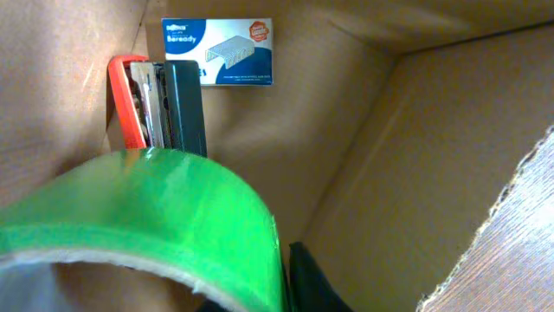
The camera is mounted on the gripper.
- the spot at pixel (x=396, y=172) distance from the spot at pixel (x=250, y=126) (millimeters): 82
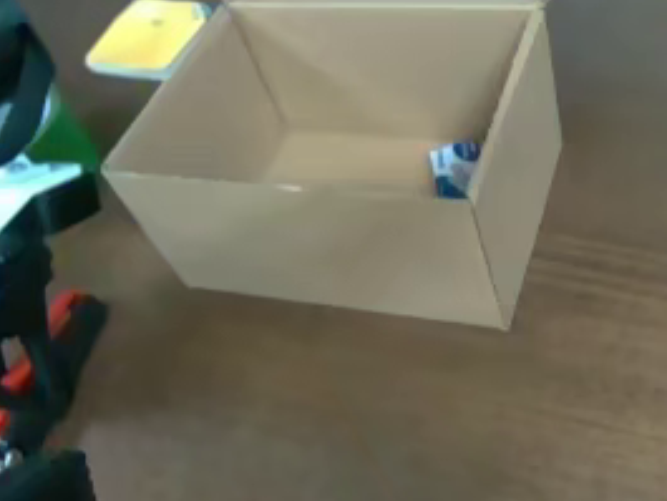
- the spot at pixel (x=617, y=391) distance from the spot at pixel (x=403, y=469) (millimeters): 105
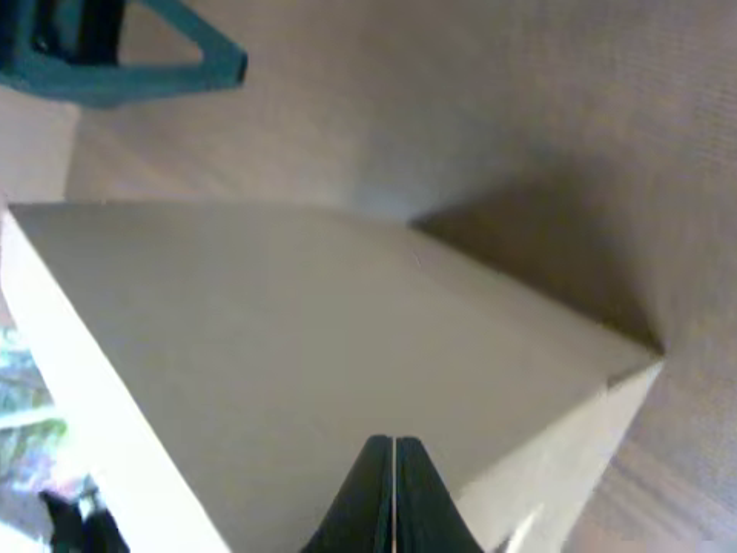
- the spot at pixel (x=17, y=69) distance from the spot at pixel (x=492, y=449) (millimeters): 215
